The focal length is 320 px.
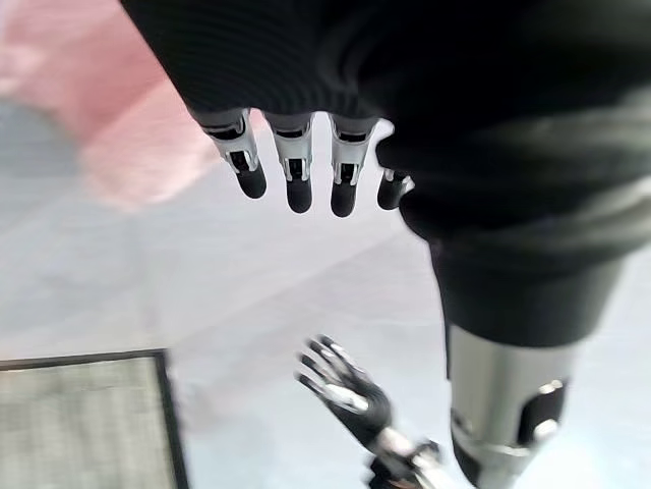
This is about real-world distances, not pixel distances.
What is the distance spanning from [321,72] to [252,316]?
92.1 centimetres

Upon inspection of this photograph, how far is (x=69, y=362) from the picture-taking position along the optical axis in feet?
2.753

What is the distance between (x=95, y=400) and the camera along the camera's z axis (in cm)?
87.0

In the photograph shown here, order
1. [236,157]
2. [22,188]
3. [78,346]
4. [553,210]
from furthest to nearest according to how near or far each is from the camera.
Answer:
[78,346] → [22,188] → [236,157] → [553,210]

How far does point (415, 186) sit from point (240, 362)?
0.944m

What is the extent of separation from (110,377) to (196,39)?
3.704ft

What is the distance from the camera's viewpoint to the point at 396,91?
6.2cm

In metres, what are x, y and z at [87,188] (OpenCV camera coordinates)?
(-0.285, -0.087, 0.377)

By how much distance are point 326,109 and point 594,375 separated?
2.748ft

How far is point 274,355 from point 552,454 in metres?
0.672

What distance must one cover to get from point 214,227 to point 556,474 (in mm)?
822

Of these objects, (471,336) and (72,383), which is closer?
(471,336)

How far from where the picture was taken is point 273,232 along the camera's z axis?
63.8 centimetres

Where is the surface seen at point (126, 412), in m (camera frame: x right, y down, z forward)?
(-0.593, 0.428, 0.933)

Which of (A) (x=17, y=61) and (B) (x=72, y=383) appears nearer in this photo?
(A) (x=17, y=61)

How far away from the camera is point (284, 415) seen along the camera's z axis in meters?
0.856

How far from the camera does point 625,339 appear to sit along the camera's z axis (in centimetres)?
66.2

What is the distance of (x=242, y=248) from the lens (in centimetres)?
64.8

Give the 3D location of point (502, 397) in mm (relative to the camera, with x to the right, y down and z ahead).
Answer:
(48, 37, 90)

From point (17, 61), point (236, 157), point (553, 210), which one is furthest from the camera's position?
point (17, 61)

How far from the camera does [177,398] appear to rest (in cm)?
96.6

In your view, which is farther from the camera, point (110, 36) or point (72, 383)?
point (72, 383)

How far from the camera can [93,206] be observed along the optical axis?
403 mm
